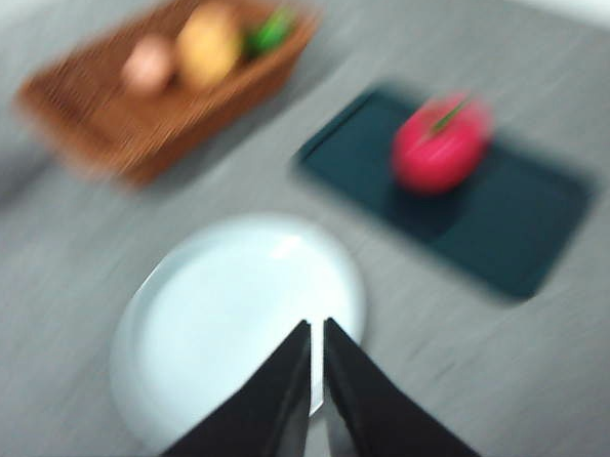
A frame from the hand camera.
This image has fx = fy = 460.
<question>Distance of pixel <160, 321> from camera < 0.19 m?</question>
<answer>No</answer>
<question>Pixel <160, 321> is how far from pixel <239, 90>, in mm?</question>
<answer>roughly 241 mm</answer>
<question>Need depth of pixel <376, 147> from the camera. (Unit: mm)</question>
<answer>The camera is 491 mm from pixel <376, 147>.</answer>
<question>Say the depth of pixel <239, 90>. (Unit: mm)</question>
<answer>Approximately 475 mm.</answer>
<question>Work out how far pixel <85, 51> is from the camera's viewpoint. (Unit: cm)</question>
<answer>51.9 cm.</answer>
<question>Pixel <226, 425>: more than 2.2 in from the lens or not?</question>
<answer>Yes</answer>
